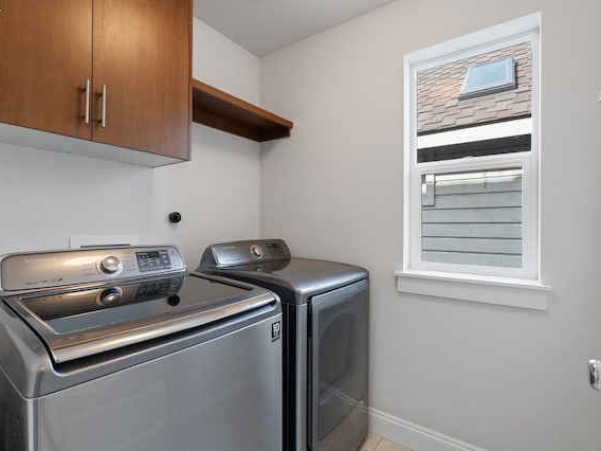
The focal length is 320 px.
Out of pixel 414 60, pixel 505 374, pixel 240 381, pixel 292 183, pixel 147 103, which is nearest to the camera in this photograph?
pixel 240 381

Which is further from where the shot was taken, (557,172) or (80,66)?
(557,172)

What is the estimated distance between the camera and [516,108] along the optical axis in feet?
5.58

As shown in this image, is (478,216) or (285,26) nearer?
(478,216)

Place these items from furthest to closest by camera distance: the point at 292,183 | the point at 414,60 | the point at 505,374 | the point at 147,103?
1. the point at 292,183
2. the point at 414,60
3. the point at 505,374
4. the point at 147,103

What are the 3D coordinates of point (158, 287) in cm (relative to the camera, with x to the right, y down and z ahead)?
(-55, 24, 124)

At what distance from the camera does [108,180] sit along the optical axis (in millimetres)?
1595

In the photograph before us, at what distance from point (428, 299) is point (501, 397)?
549 millimetres

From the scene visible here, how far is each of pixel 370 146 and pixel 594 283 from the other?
4.01ft

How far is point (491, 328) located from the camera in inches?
64.0

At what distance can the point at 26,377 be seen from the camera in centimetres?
65

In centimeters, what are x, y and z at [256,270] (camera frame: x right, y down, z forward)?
(-23, 23, 167)

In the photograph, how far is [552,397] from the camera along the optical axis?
1.49 metres

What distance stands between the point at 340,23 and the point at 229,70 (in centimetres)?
79

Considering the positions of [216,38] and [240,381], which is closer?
[240,381]

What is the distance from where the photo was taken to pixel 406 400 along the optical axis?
186cm

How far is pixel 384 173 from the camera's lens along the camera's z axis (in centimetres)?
192

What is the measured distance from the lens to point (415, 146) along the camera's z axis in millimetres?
1964

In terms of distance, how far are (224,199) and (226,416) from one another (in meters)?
1.45

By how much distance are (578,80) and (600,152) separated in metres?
0.33

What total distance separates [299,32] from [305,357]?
2.01 metres

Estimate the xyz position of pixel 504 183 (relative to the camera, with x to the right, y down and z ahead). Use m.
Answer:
(1.05, -0.22, 1.71)

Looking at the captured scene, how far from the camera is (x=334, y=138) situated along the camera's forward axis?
210 cm
